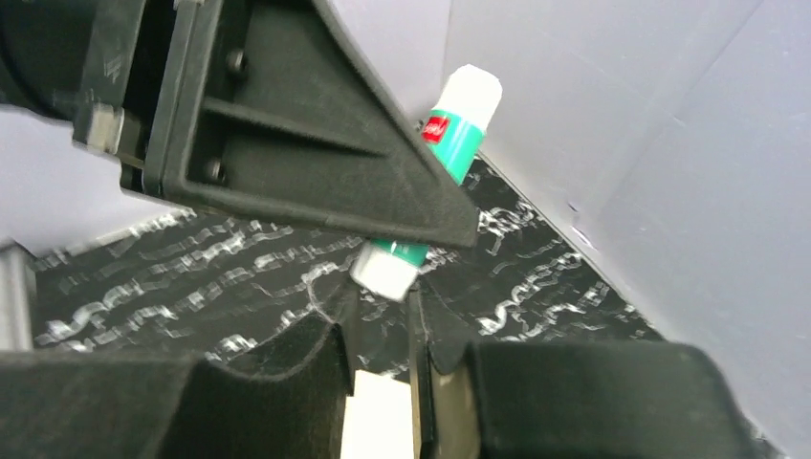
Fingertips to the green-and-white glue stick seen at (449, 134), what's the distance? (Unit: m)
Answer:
0.057m.
